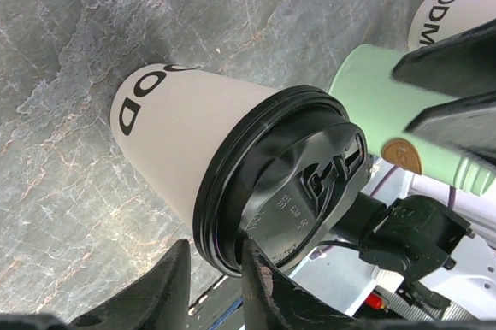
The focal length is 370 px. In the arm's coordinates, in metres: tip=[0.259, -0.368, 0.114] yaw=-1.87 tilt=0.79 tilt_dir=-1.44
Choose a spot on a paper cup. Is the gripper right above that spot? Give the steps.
Paper cup: at (448, 14)
Spot straight below the gripper: (214, 245)
Gap right in the image ≈ 0.419 m
Gap up in the image ≈ 0.047 m
Image right, in the arm's axes = (cos(yaw), sin(yaw)) = (cos(-1.87), sin(-1.87)) = (-0.295, -0.956)
Image up, in the arm's axes = (-sin(yaw), cos(yaw)) = (0.956, -0.295)
Move = gap right × image right + gap up × image up = 0.419 × (-0.295, -0.956) + 0.047 × (0.956, -0.295) = (-0.079, -0.414) m
Target = tip + move = (0.259, -0.368) + (-0.079, -0.414) = (0.180, -0.782) m
Length of the move = √((-0.079)² + (-0.414)²) = 0.421 m
Lined up (within 0.02 m)? 0.421 ≥ 0.02, so no
